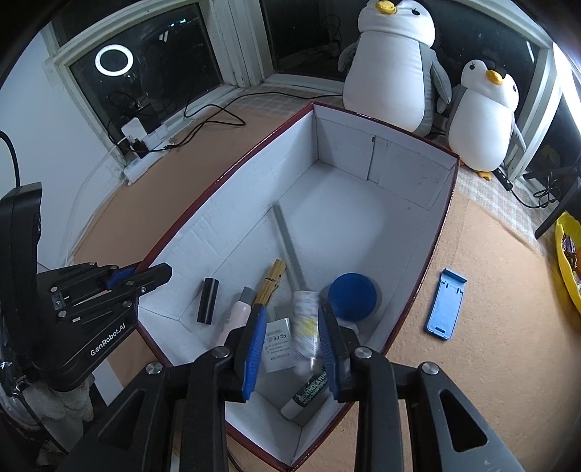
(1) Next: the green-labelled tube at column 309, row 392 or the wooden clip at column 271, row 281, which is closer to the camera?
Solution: the green-labelled tube
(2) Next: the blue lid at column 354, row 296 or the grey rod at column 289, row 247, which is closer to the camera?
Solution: the blue lid
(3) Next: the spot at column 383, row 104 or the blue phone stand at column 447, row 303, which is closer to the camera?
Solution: the blue phone stand at column 447, row 303
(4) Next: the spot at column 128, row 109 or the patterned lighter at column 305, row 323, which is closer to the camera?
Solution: the patterned lighter at column 305, row 323
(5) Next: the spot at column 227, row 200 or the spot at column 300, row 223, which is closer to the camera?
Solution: the spot at column 227, row 200
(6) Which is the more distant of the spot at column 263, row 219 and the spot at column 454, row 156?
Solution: the spot at column 263, row 219
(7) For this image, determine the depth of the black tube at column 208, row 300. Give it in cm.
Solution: 22.9 centimetres
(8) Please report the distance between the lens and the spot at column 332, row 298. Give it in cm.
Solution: 21.4 centimetres
